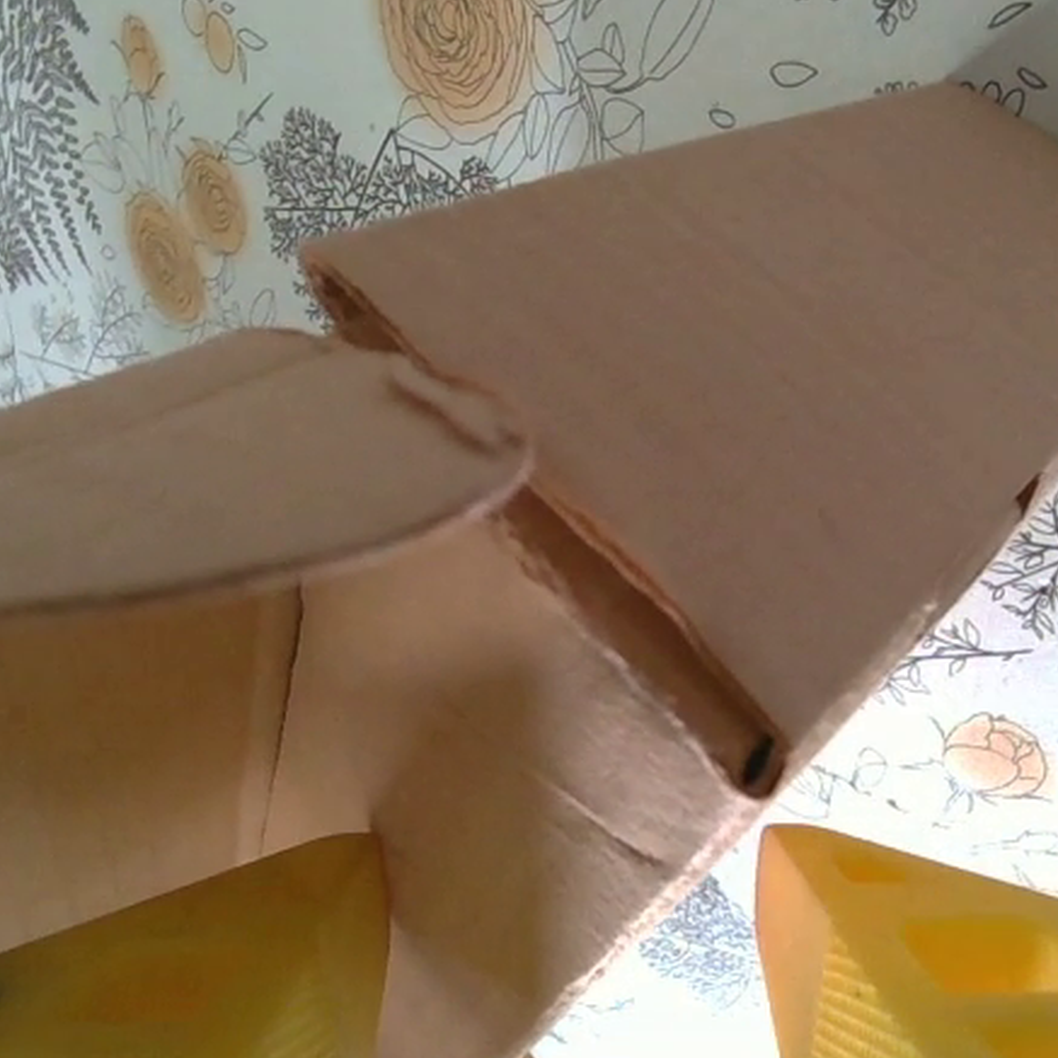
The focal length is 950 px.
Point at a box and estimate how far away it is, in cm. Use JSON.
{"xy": [746, 330], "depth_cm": 6.6}
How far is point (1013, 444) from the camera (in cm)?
6.8
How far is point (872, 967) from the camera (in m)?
0.064
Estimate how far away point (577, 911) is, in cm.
6.8
